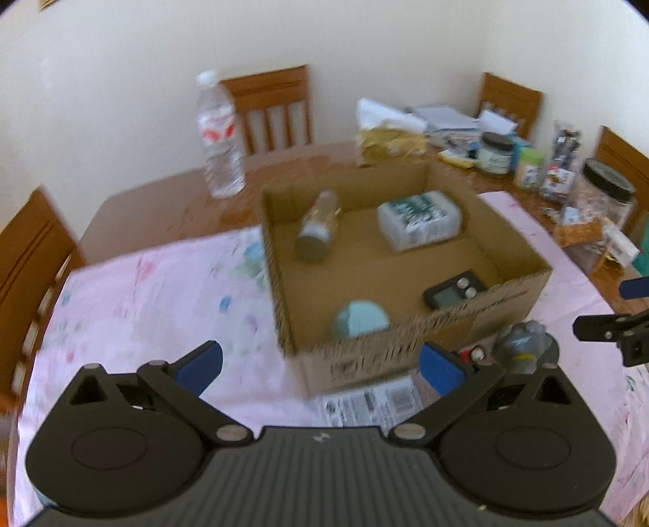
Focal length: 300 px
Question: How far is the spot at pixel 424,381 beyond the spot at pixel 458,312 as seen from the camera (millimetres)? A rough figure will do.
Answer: The additional distance from the camera to the spot at pixel 424,381, beyond the spot at pixel 458,312, is 36 mm.

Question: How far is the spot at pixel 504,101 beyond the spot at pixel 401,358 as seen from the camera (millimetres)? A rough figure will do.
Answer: The additional distance from the camera to the spot at pixel 504,101, beyond the spot at pixel 401,358, is 815 mm.

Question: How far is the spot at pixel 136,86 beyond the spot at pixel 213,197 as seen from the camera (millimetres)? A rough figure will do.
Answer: The additional distance from the camera to the spot at pixel 136,86, beyond the spot at pixel 213,197, is 370 mm.

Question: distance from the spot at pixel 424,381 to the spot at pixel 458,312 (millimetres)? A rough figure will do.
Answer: In the real scene, the spot at pixel 424,381 and the spot at pixel 458,312 are separated by 76 mm, point to point.

